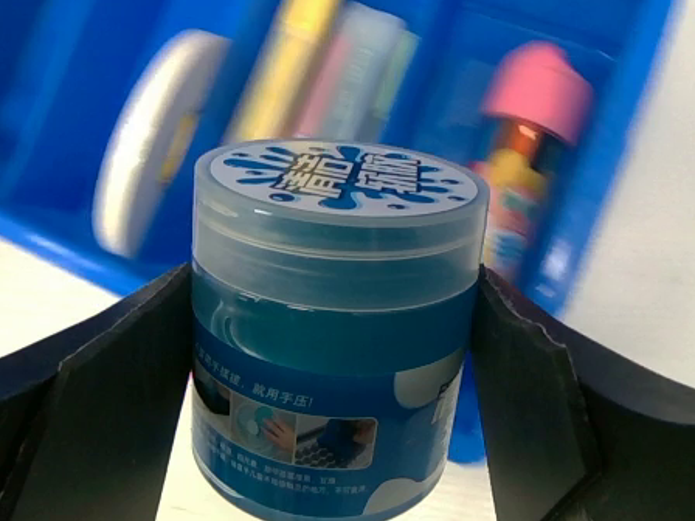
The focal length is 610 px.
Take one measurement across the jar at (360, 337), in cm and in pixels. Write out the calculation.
Actual size ≈ 5.6 cm
Edge pixels: (195, 325), (465, 346)
Size in pixels = √((465 - 195)² + (346 - 325)²) = 271 px
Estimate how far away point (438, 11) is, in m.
0.272
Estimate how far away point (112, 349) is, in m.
0.096
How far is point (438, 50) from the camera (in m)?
0.295
